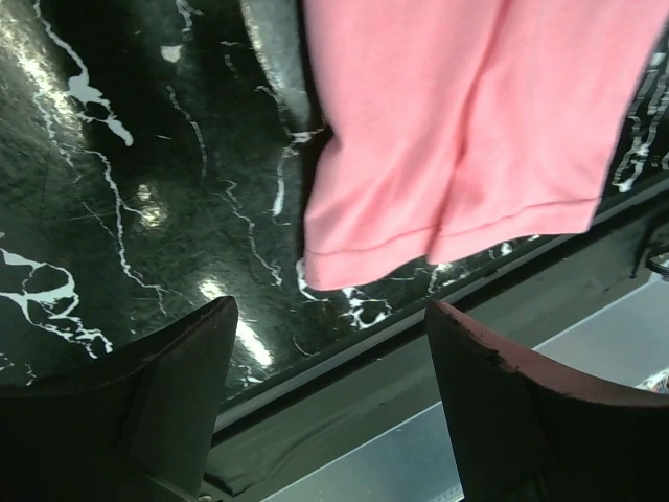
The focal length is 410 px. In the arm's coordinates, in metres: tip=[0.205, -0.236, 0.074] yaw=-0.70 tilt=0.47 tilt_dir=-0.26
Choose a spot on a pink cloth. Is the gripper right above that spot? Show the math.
Pink cloth: at (475, 114)
Where the gripper would land: (278, 220)
Offset right in the image ≈ 0.093 m
Offset up in the image ≈ 0.043 m
Image right, in the arm's axes = (cos(yaw), sin(yaw)) = (cos(-0.70), sin(-0.70)) = (0.765, -0.644)
Image up, in the arm's axes = (-sin(yaw), cos(yaw)) = (0.644, 0.765)
Move = offset right × image right + offset up × image up = 0.093 × (0.765, -0.644) + 0.043 × (0.644, 0.765) = (0.099, -0.027) m
New position = tip + move = (0.205, -0.236) + (0.099, -0.027) = (0.304, -0.263) m
Length of the move = √(0.099² + (-0.027)²) = 0.103 m
Lined up (within 0.02 m)? 0.103 ≥ 0.02, so no
